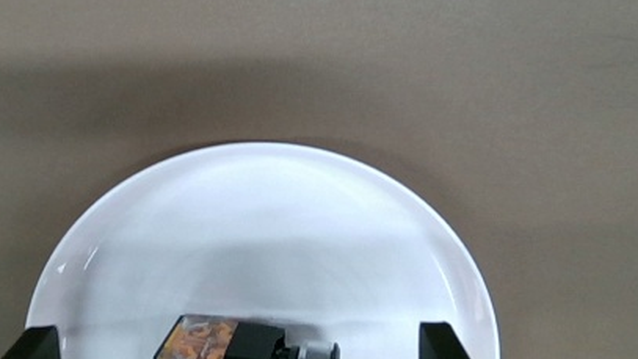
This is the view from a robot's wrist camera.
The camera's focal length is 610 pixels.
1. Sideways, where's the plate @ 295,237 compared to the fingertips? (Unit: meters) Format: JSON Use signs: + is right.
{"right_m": 0.018}
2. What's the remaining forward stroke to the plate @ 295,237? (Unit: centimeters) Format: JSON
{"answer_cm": 7.6}
